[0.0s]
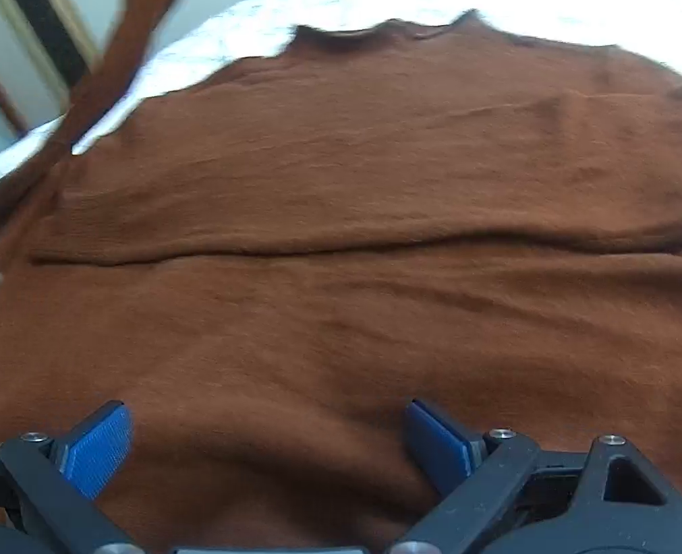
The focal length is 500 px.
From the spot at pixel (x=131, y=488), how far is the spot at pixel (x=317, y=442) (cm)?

around 7cm

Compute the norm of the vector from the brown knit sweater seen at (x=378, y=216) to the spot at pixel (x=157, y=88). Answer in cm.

around 33cm

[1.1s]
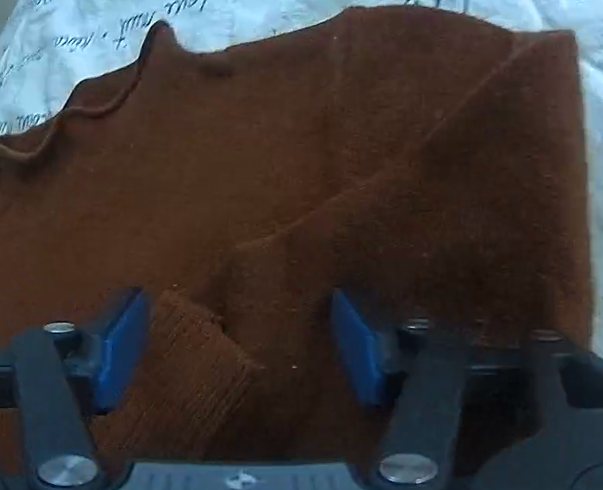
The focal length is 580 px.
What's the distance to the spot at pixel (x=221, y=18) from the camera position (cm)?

around 27cm

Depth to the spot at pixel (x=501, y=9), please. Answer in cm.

around 17cm

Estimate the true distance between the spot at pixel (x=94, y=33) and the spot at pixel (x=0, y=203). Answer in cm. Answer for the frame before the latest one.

around 89cm

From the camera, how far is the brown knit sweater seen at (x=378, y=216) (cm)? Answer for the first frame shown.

around 22cm

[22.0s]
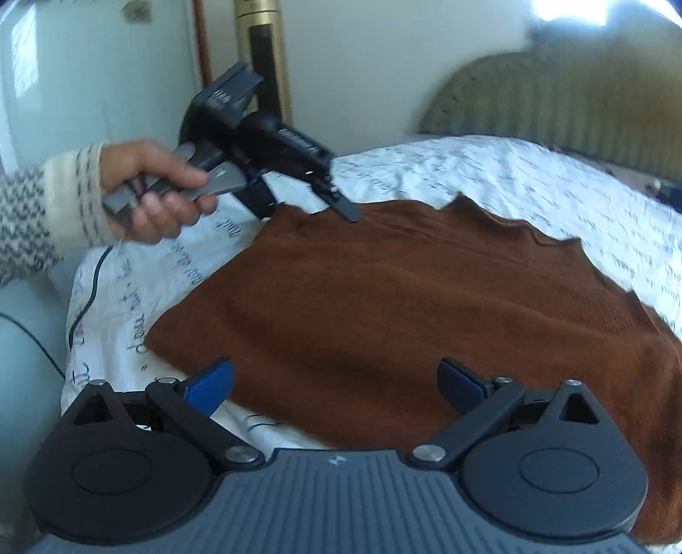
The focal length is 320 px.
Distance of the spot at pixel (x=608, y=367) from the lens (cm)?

around 16cm

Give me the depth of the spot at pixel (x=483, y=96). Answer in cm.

around 81cm

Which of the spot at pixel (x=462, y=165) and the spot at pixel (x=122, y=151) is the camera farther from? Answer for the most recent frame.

the spot at pixel (x=462, y=165)

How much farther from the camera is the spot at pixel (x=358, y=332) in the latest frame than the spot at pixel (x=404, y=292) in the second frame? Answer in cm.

8cm

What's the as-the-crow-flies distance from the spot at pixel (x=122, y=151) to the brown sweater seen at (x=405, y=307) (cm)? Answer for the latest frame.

around 26cm

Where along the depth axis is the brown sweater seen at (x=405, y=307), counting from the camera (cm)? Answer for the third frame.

around 22cm

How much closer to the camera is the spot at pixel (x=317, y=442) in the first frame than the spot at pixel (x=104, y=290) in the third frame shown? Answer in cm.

12cm

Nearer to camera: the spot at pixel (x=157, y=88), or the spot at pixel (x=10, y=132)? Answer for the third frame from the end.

the spot at pixel (x=157, y=88)

